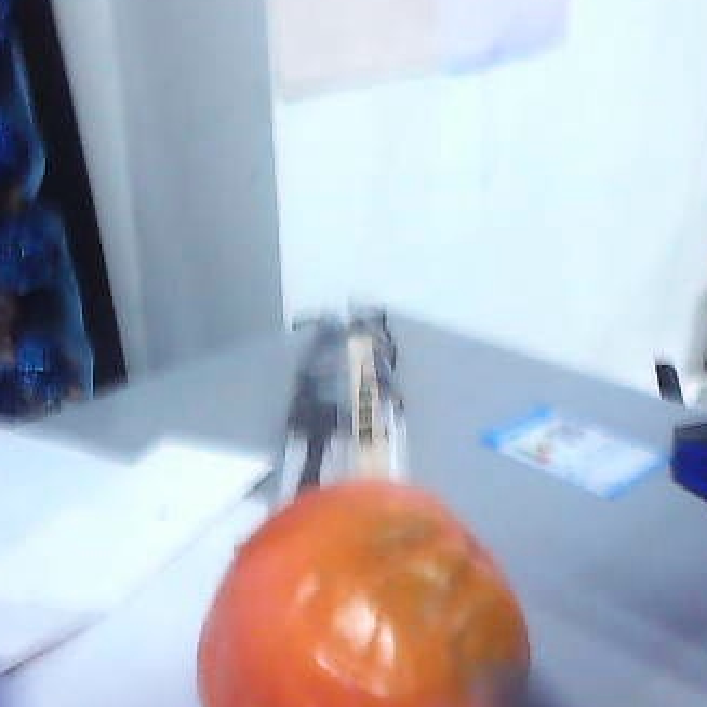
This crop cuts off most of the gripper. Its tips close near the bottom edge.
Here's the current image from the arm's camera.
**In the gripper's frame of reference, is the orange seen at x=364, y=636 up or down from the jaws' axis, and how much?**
The gripper should go 8.2 centimetres down.

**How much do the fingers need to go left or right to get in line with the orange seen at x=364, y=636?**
It comes to 1.4 centimetres right.

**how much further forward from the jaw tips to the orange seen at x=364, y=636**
Still 7.6 centimetres.

